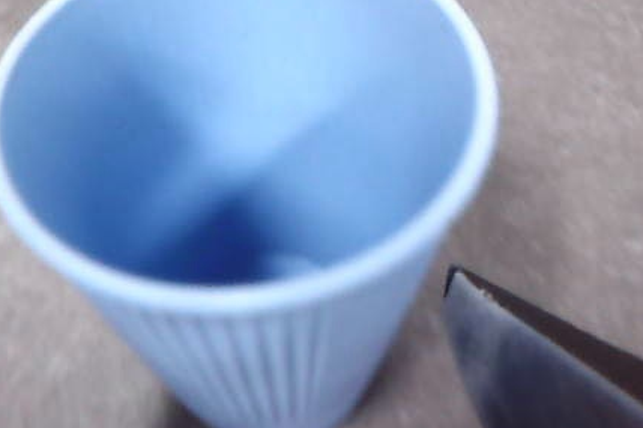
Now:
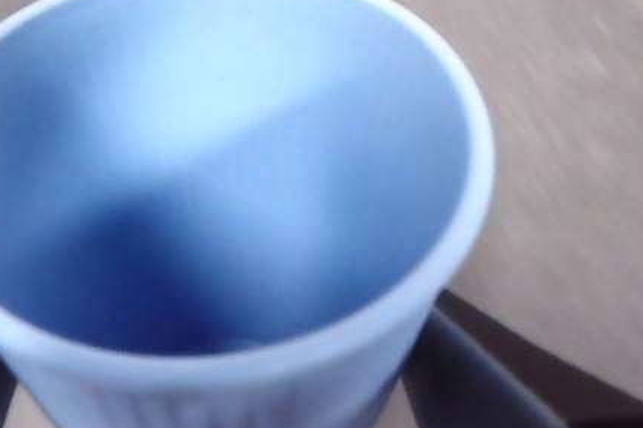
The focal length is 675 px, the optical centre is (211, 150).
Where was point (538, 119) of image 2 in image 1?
[628, 91]
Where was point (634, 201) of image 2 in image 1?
out of view
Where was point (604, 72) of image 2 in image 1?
out of view
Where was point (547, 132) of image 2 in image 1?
out of view
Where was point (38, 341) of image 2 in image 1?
on the gripper
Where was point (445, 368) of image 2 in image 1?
on the gripper
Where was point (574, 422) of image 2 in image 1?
on the gripper
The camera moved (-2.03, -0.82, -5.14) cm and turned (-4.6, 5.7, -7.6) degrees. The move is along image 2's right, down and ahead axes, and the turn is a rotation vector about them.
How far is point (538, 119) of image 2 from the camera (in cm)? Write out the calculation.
In image 1: (628, 91)
Lens distortion: small
Corrected for the turn = (628, 91) rotated by (4.6, -5.7, 7.6) degrees = (550, 90)
Disparity in y = 90 - 119 = -29 px
Pixels from centre = 90 - 150 = -60 px
Depth = (focal length · move down - pixels from centre · move ahead) / disparity = (675 · (-0.82) - (-60) · (-5.14)) / (-29) = (-553.5 - 308.4) / (-29) = -861.9 / (-29) = 29.7 cm
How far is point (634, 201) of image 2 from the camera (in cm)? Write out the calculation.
In image 1: out of view, so can't triangulate
Depth ≈ 26.8 cm
